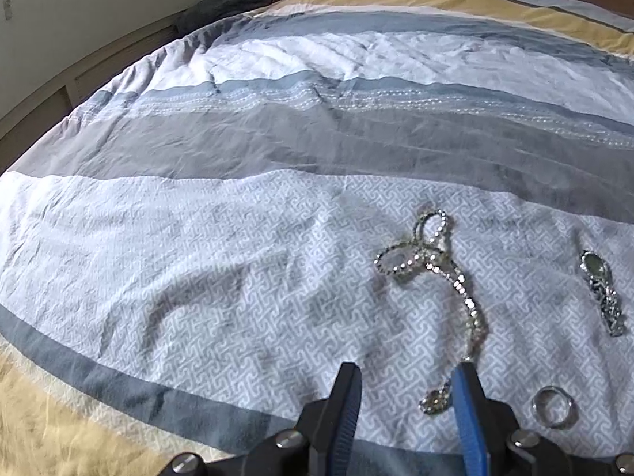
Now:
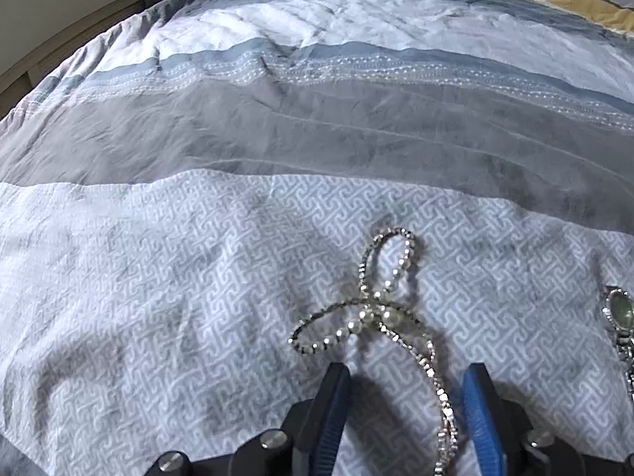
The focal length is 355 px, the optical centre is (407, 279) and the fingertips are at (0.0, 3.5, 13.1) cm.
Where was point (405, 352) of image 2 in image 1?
[445, 279]
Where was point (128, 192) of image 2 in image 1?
[221, 185]
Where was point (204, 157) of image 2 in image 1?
[285, 162]
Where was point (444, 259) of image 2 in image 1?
[468, 229]
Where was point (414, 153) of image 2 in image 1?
[445, 162]
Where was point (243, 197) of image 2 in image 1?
[326, 189]
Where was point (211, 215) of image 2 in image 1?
[303, 199]
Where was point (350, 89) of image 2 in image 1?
[392, 116]
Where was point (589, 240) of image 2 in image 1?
[571, 220]
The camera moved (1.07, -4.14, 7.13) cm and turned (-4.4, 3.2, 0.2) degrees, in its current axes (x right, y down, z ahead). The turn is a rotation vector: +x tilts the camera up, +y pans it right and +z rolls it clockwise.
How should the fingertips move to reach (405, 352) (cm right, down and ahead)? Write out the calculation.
In image 1: (445, 279)
Lens distortion: small
Without the rotation = (445, 279) rotated by (4.4, -3.2, -0.2) degrees = (425, 252)
Disparity in y = 252 − 352 = -100 px
Pixels from centre = 252 − 279 = -27 px
Depth = (focal length × move down − pixels from centre × move ahead) / disparity = (355 × (-4.14) − (-27) × 7.13) / (-100) = (-1469.7 − (-192.51)) / (-100) = -1277.19 / (-100) = 12.8 cm
Right of the camera = (x − centre x) × depth / focal length = (405 − 407) × 12.8 / 355 = -0.1 cm
Down from the camera = (y − centre y) × depth / focal length = (352 − 279) × 12.8 / 355 = 2.6 cm
Offset = (right, down, depth) − fingertips = (-0.1, 2.6, 12.8) − (0.0, 3.5, 13.1) = (-0.1, -0.9, -0.3) cm
Between the fingers? yes
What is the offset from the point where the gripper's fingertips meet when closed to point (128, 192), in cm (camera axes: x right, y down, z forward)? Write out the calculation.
In image 1: (221, 185)
Lens distortion: too large to triangulate
Estimated depth ≈ 16.5 cm
Right of the camera ≈ -17.5 cm
Down from the camera ≈ -5.4 cm
Offset = (right, down, depth) − fingertips = (-17.5, -5.4, 16.5) − (0.0, 3.5, 13.1) = (-17.5, -8.9, 3.4) cm
Between the fingers? no
